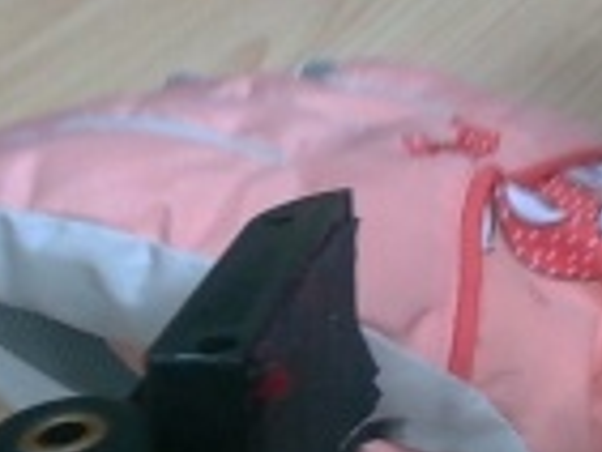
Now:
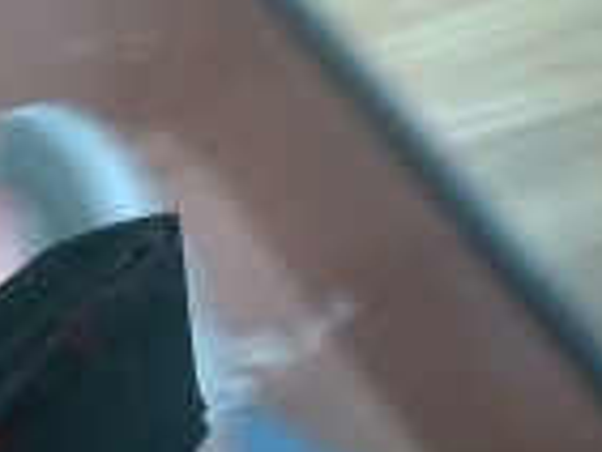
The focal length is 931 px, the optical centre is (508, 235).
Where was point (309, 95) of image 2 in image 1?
out of view
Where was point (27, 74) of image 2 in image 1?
out of view
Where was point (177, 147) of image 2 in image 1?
out of view
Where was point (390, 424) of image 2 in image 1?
out of view
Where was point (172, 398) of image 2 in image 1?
on the gripper
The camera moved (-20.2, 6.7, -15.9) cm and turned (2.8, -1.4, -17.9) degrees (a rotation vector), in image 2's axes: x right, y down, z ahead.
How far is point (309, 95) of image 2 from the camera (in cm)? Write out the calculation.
In image 1: out of view, so can't triangulate
Estimated depth ≈ 21.1 cm
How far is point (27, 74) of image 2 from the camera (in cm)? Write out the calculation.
In image 1: out of view, so can't triangulate
Estimated depth ≈ 24.6 cm
